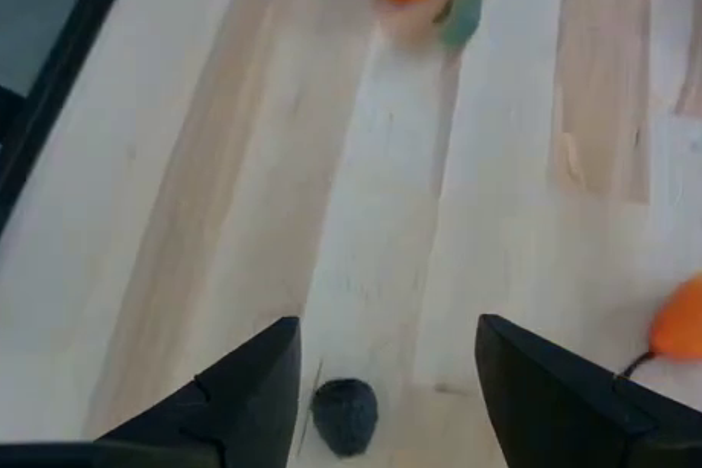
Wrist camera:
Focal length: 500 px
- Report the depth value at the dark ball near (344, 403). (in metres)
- Approx. 0.167 metres
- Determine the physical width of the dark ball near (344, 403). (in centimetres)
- Approx. 2.2 centimetres
